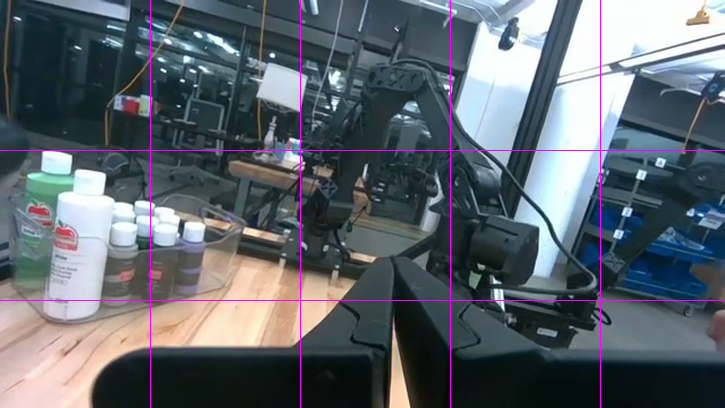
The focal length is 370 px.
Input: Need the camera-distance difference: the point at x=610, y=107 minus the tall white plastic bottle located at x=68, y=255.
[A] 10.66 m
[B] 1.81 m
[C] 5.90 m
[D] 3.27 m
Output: D
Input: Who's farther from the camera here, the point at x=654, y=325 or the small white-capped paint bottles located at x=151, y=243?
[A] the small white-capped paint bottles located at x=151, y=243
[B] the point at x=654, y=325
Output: B
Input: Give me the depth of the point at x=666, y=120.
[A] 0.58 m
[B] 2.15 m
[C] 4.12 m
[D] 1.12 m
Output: C
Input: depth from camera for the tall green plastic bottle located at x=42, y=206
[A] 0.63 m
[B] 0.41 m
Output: B
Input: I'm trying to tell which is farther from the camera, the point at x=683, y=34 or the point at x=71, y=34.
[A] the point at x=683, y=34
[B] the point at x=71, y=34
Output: B
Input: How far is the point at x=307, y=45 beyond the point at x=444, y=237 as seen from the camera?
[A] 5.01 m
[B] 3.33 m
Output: B
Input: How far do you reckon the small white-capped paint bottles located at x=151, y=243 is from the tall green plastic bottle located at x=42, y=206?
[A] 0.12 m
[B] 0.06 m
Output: A
